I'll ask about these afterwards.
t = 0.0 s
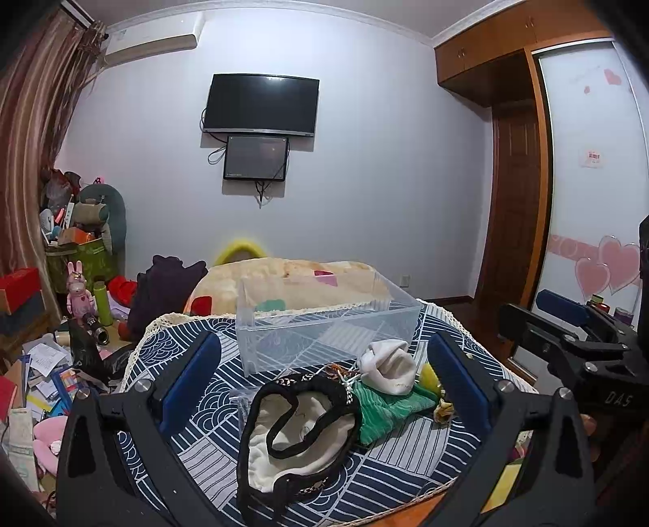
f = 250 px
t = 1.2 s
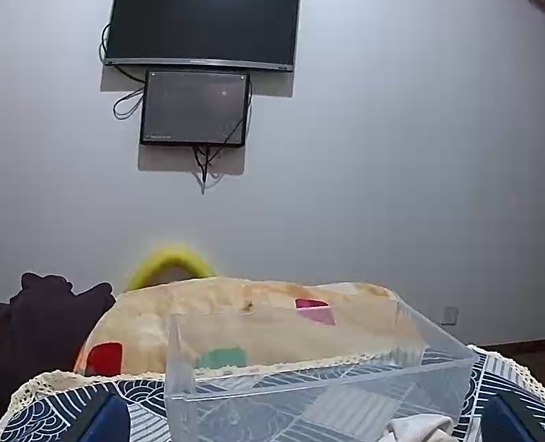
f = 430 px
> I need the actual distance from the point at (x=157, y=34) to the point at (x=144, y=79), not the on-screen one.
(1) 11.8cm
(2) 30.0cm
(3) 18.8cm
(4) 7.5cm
(3) 18.8cm
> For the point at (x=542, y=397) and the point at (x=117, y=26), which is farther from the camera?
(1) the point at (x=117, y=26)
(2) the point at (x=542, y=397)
(1) the point at (x=117, y=26)
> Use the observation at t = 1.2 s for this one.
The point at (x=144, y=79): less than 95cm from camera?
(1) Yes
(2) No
(2) No
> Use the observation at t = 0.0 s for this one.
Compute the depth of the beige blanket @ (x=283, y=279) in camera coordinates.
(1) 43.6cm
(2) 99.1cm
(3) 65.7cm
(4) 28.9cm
(1) 43.6cm
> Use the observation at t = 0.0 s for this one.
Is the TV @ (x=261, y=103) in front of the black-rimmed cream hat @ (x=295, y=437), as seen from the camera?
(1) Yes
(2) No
(2) No
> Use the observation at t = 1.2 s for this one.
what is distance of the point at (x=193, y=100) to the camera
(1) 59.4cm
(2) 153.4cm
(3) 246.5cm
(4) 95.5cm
(2) 153.4cm
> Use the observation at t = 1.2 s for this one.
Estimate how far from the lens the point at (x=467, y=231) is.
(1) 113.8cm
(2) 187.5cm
(2) 187.5cm
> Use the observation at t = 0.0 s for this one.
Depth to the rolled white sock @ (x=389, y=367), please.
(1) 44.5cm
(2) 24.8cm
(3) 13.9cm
(2) 24.8cm
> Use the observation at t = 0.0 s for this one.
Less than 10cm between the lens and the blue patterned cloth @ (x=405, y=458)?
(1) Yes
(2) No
(2) No
